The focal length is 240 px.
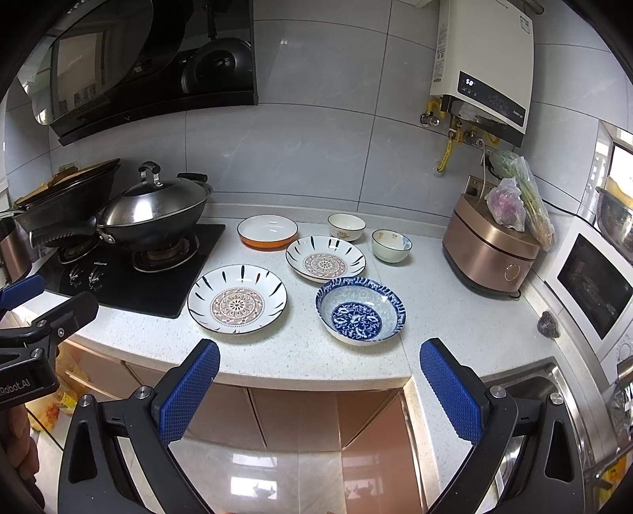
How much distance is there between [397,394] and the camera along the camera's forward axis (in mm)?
443

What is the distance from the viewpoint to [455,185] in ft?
2.56

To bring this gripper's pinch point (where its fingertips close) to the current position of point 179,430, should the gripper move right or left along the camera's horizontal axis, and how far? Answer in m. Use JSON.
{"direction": "left", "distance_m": 0.051}

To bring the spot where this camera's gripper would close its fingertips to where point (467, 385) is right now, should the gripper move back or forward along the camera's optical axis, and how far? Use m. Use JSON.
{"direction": "back", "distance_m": 0.061}

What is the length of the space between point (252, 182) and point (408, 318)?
0.63 m

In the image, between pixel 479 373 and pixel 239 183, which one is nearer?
pixel 479 373

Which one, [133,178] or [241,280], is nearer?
[241,280]

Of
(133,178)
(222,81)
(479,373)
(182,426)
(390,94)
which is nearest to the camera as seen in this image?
(182,426)

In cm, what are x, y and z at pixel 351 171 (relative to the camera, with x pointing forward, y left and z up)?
(75.4, -10.0, 32.5)

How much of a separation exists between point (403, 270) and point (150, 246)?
2.161ft

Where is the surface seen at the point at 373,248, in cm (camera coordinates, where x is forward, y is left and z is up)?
(69.2, -15.2, 6.2)

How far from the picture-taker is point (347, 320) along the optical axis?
0.48m

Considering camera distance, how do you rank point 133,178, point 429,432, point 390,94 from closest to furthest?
point 429,432 → point 390,94 → point 133,178

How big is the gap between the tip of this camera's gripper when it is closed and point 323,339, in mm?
330

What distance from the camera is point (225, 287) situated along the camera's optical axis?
0.51 meters

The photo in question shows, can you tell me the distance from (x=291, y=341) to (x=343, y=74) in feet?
2.42

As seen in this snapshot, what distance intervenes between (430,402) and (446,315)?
25.1cm

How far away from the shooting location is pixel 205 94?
1.653ft

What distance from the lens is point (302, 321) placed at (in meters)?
0.47

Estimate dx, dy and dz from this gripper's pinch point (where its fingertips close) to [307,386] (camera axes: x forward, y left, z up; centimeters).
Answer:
(25.6, 2.5, -16.3)

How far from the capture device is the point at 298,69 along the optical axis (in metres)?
0.54

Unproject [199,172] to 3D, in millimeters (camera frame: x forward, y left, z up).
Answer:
(717, 416, 335)

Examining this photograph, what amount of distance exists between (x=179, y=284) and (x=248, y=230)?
12.13 inches

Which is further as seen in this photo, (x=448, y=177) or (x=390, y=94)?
(x=448, y=177)

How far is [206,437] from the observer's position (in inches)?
29.12

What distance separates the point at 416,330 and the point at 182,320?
488mm

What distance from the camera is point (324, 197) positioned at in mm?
808
